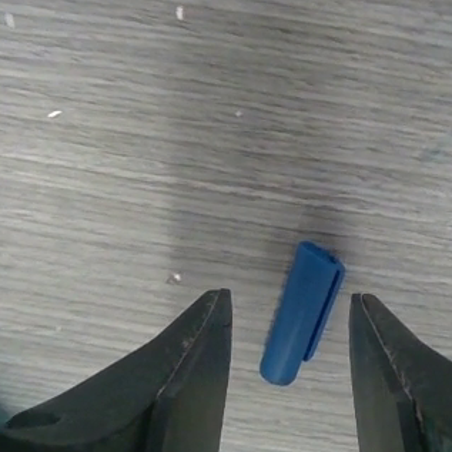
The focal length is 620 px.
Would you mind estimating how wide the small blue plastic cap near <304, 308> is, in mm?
14 millimetres
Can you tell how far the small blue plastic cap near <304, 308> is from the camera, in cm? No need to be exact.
17 centimetres
